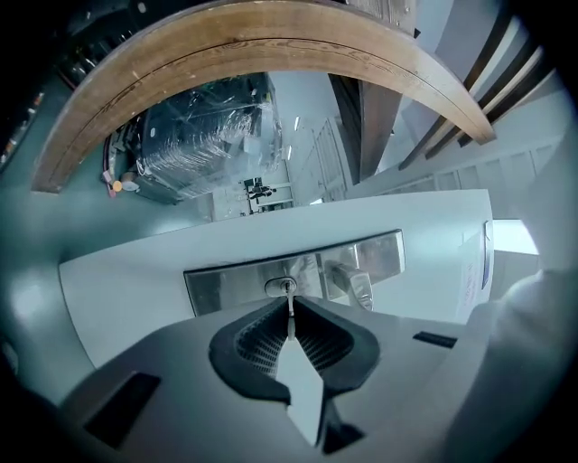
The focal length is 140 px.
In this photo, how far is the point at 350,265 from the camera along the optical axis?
174 millimetres

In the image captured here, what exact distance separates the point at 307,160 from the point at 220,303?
3.96 m

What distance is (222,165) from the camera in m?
0.73

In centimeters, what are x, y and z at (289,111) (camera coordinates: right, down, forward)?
(0.7, -264.4, 245.7)

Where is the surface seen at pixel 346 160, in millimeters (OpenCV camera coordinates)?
(1001, -1231, 2130)

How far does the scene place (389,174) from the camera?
139.1 centimetres

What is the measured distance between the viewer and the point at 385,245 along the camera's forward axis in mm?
183

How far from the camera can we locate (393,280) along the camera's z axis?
0.619ft

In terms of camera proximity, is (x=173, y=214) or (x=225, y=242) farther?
(x=173, y=214)

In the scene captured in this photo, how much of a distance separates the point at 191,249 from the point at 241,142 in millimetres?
651

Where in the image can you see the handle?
[353,286]

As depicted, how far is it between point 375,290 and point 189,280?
0.28m

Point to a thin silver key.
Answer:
[290, 319]

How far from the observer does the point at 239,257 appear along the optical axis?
165mm

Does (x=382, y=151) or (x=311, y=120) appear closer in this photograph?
(x=382, y=151)

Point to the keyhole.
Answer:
(287, 286)

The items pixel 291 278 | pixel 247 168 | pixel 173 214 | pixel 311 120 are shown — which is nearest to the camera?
pixel 291 278

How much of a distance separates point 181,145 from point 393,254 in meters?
0.91

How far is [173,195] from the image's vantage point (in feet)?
2.91

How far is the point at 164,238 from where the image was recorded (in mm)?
158
